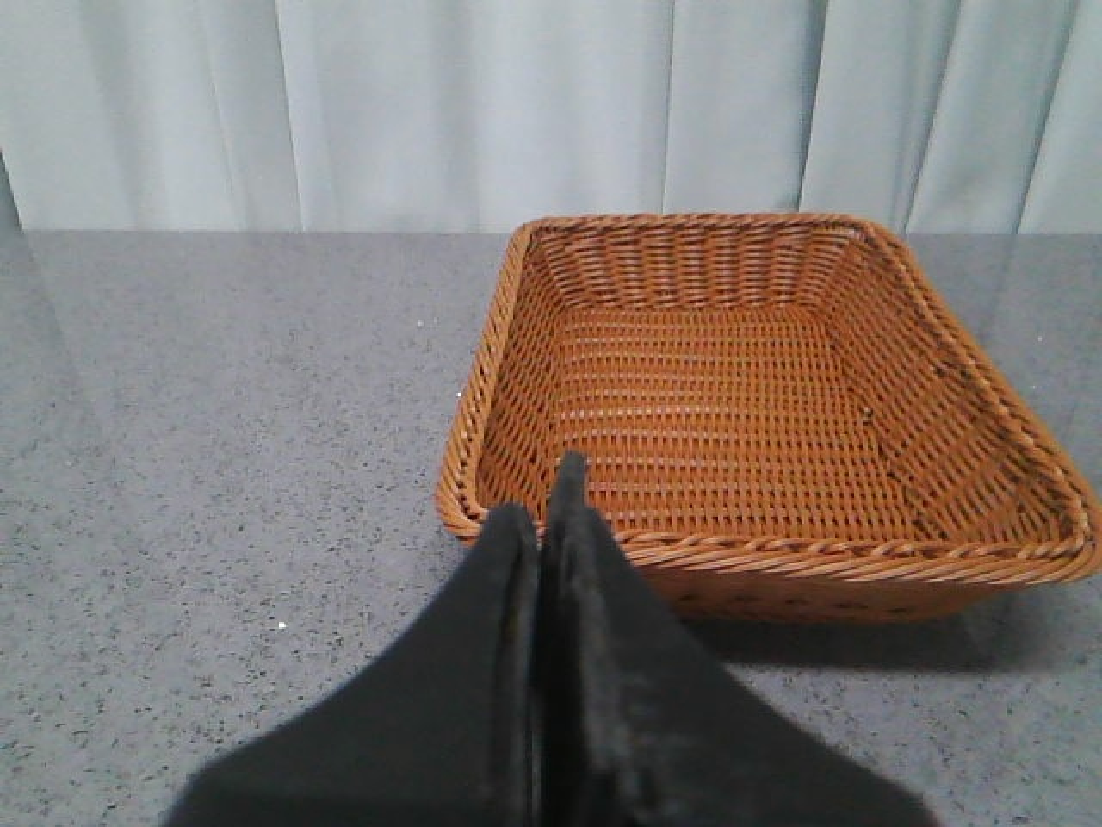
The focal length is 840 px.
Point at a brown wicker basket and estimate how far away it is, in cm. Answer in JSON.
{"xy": [810, 452], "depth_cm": 43.1}
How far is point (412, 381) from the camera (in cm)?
51.6
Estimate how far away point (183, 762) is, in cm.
29.6
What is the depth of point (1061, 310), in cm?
58.9
